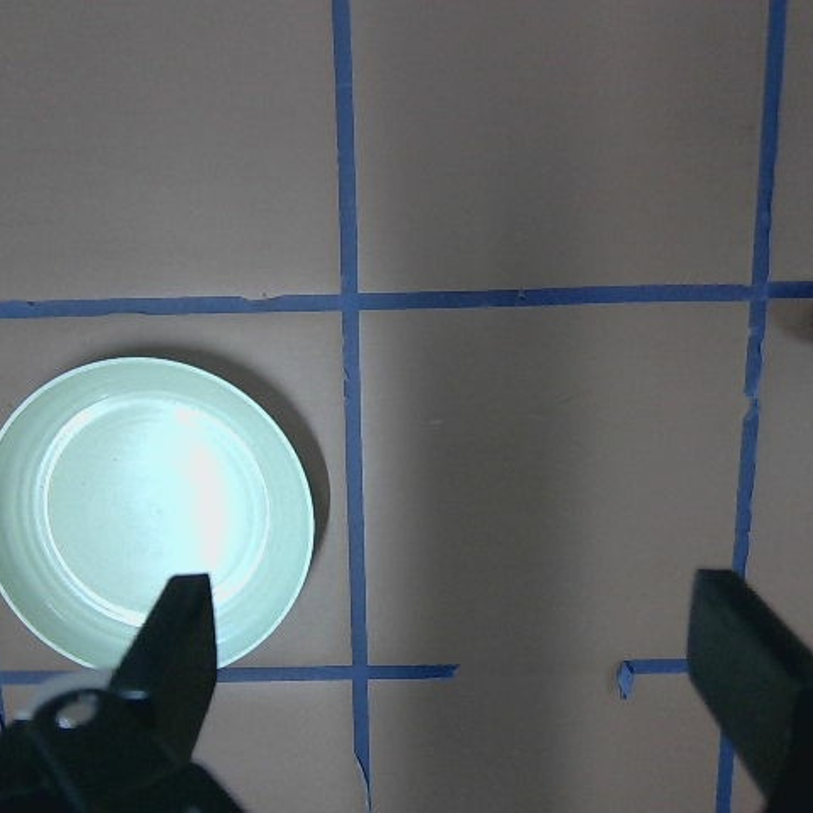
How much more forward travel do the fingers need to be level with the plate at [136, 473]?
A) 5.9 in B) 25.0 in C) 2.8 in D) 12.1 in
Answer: D
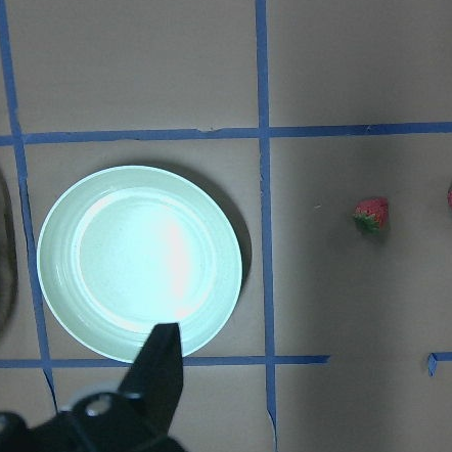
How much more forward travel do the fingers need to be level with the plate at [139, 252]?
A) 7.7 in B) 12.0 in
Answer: B
